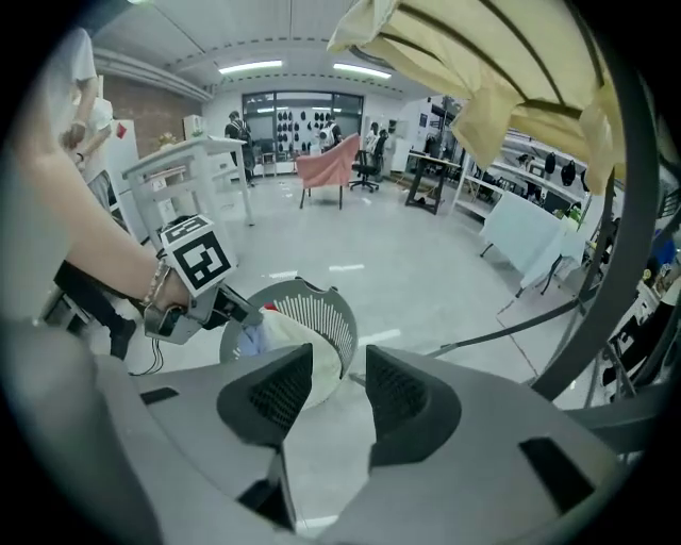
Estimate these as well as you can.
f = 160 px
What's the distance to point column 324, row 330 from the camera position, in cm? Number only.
60.0
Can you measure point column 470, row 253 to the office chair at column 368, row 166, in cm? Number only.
230.5
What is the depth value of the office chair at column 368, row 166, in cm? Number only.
263.9
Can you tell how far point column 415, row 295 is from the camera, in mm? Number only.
885
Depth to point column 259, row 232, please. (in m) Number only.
1.382
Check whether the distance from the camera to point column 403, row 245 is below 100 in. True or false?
true
